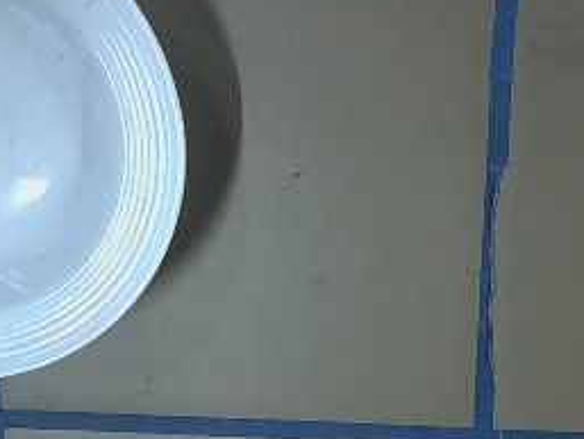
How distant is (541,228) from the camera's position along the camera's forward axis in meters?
0.487

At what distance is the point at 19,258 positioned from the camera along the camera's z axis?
1.717 ft

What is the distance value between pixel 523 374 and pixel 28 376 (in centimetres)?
24.5

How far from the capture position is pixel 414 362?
51.4 cm

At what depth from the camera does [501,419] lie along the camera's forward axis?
1.682 ft

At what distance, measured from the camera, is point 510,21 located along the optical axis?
0.469 meters

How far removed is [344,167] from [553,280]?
0.371 ft

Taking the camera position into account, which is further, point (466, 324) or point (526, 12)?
point (466, 324)

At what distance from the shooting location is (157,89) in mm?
472

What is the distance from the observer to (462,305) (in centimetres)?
50.3

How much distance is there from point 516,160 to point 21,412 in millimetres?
278

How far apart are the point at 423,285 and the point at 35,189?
18.8 centimetres

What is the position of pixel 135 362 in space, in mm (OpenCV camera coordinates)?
(-76, 71, 540)

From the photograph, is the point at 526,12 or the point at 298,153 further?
the point at 298,153

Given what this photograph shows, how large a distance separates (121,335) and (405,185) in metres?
0.160

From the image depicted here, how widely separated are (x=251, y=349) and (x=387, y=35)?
16.7 centimetres

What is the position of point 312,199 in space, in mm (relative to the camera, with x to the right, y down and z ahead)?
(10, -10, 505)

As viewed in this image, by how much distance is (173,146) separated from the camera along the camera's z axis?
480 millimetres

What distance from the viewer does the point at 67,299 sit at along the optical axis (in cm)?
50.9

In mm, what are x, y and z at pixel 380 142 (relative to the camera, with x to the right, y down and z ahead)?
(41, -36, 492)
